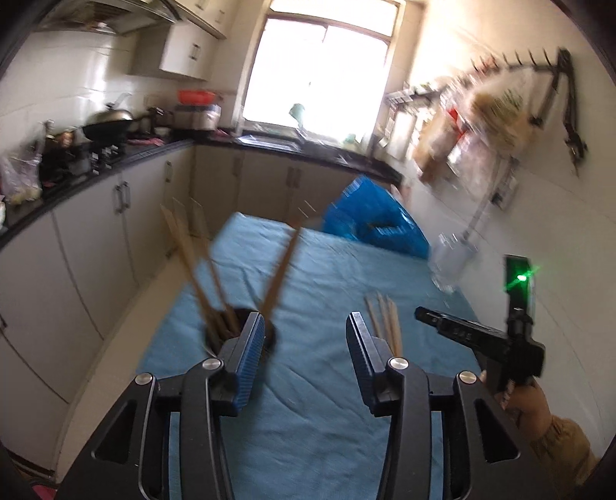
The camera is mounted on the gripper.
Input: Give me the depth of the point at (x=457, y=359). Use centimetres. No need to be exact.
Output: Roughly 38 cm
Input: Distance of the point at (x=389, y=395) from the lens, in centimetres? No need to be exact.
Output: Roughly 7 cm
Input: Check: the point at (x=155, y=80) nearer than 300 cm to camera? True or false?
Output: True
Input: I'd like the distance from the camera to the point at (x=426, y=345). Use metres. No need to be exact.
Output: Roughly 0.40 m
